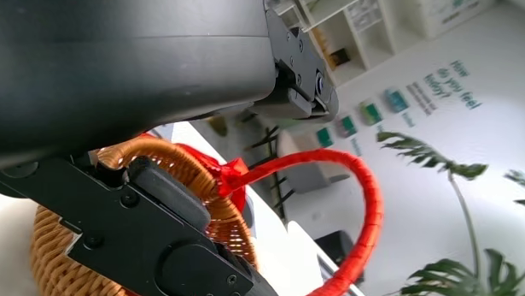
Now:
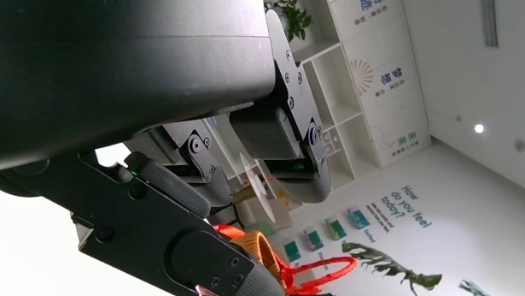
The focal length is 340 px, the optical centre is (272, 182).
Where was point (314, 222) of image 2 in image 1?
[348, 106]
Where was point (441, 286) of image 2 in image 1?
[485, 176]
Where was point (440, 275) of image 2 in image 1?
[485, 166]
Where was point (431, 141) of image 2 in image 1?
[494, 1]
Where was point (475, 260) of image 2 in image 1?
out of view
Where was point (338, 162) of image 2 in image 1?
[376, 35]
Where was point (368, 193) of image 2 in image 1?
[409, 71]
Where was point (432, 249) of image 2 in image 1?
[478, 133]
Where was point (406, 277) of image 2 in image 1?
[446, 168]
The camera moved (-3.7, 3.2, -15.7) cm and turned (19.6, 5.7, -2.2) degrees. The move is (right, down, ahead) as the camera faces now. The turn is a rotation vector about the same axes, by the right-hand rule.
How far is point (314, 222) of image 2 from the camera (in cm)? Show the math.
In image 1: (348, 106)
Lens distortion: small
Corrected for the turn = (348, 106) rotated by (-19.6, -5.7, 2.2) degrees = (313, 226)
Parallax in y = 226 - 222 = 4 px, too small to triangulate
Estimated depth ≈ 391.0 cm
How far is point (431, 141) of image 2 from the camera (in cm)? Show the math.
In image 1: (494, 1)
Lens distortion: small
Corrected for the turn = (494, 1) rotated by (-19.6, -5.7, 2.2) degrees = (433, 144)
Parallax in y = 144 - 141 = 3 px, too small to triangulate
Estimated depth ≈ 408.6 cm
